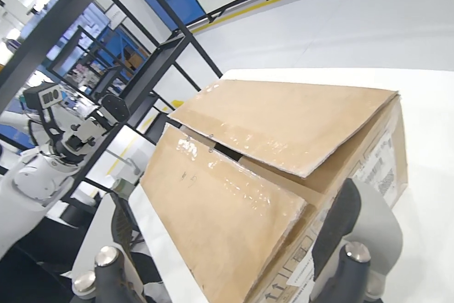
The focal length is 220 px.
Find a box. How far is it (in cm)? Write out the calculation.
Location: (241, 187)
Edges: (174, 243), (401, 108)
Size in the image = sqrt((401 - 174)^2 + (243 - 108)^2) = 264 px
Real size: about 26.6 cm
Depth = focal length * real size / size in the image = 220 * 26.6 / 264 = 22.2 cm
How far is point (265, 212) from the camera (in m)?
0.20
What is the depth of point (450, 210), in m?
0.25
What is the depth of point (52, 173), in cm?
42.9
